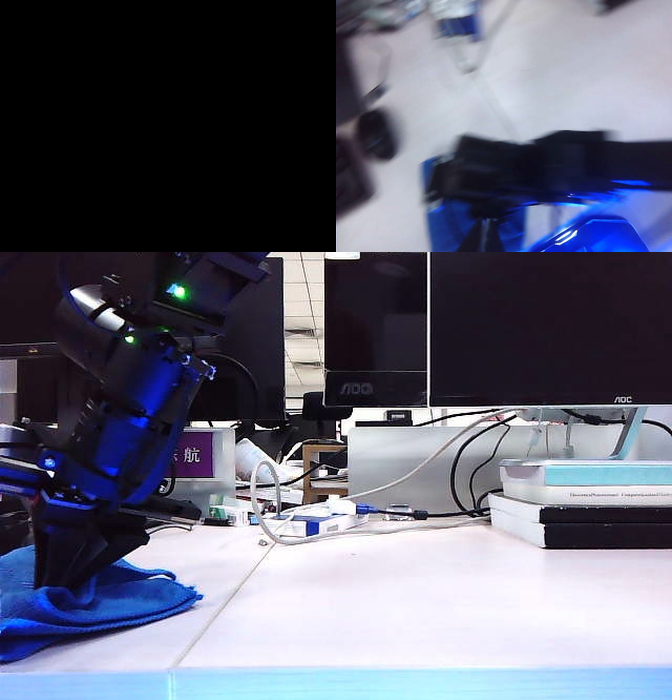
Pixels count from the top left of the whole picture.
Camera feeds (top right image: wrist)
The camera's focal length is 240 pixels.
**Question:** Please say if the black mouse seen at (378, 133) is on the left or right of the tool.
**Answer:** left

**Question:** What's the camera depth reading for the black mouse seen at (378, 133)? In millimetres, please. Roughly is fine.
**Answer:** 437 mm

